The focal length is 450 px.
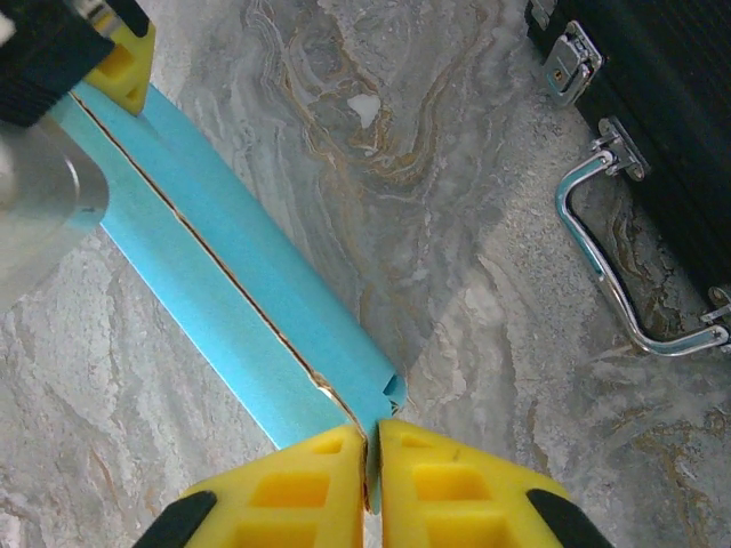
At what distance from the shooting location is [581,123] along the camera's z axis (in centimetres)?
25.0

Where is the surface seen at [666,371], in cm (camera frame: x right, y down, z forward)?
(15.1, 4.9, 22.3)

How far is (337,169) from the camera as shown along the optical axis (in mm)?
258

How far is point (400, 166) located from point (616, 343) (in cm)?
14.9

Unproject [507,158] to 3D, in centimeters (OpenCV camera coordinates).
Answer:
(7.9, -6.6, 25.1)

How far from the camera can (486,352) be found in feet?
0.765

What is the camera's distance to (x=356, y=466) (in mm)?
72

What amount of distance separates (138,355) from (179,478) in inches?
2.78

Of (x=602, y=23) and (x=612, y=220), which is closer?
(x=602, y=23)

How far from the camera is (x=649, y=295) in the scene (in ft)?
0.758

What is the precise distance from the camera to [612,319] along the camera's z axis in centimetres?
23.0

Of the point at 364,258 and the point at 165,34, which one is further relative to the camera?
the point at 165,34

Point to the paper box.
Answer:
[281, 285]

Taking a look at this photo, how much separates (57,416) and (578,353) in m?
0.285

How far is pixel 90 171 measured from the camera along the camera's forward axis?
0.065 metres

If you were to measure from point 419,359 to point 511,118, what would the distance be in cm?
14.6

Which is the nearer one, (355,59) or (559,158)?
(559,158)

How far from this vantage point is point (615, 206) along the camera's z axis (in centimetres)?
24.1
